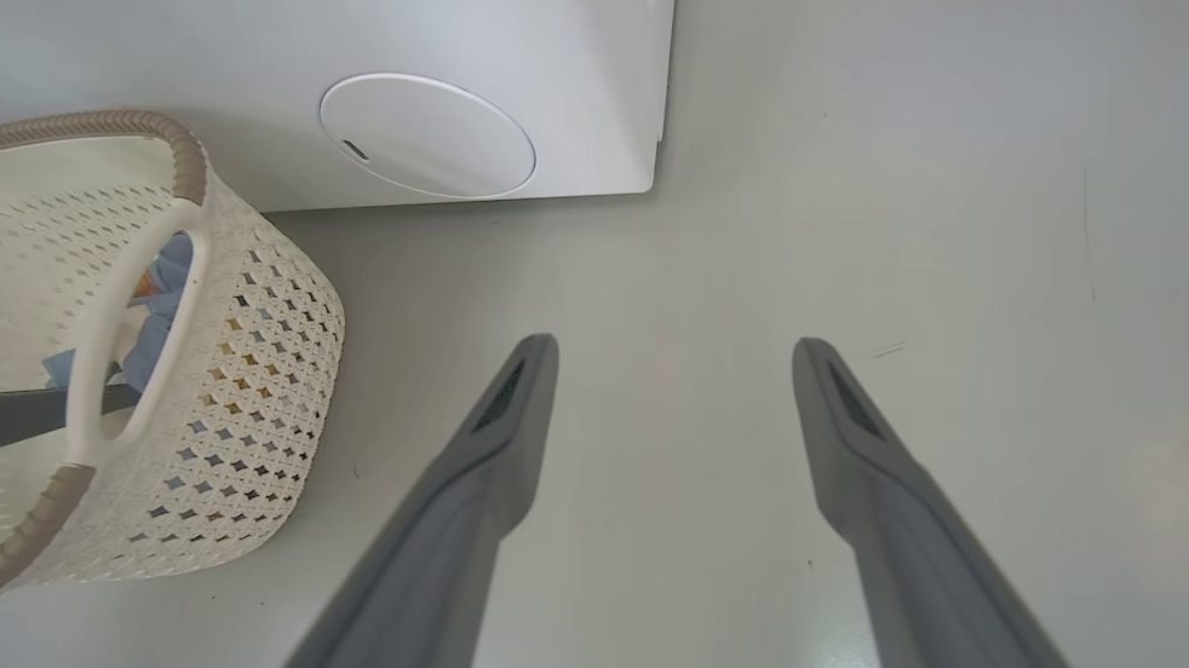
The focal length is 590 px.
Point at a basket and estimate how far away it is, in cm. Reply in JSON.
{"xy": [45, 200], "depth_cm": 34.0}
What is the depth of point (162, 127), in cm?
26.2
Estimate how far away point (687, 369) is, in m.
0.314
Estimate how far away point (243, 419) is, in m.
0.273
